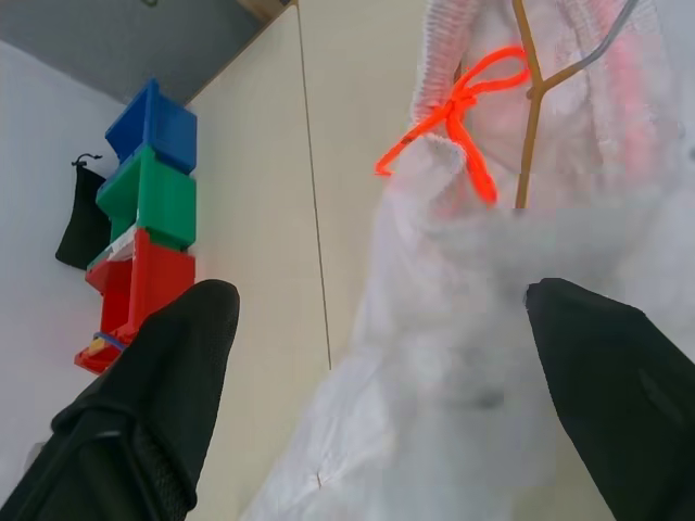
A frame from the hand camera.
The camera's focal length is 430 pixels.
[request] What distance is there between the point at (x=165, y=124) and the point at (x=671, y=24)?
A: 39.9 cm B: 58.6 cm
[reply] B
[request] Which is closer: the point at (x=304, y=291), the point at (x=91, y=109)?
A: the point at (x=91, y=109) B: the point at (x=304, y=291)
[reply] B
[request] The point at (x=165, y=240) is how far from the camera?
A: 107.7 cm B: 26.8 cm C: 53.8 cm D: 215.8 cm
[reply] C
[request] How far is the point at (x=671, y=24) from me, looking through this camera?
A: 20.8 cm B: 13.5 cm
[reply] A
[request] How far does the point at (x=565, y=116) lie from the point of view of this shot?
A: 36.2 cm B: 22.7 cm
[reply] B
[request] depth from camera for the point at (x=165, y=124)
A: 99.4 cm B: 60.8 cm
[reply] B
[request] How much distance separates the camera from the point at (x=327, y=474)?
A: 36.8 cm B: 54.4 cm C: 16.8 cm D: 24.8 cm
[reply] D
